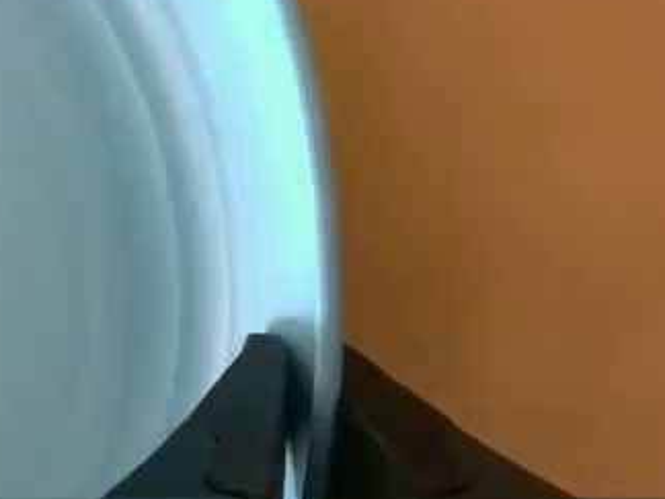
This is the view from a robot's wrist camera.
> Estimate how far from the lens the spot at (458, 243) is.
Roughly 5.3in from the viewpoint.
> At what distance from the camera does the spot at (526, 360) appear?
The camera is 5.4in from the spot at (526, 360).
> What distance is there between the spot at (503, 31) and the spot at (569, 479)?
Around 3.5in.
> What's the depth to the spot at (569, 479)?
It's about 5.6in away.
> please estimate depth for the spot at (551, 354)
5.4in, roughly.
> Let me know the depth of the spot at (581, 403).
It's roughly 5.5in from the lens.
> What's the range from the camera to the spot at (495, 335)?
About 5.4in from the camera.
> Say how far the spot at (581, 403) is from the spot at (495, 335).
About 0.8in.
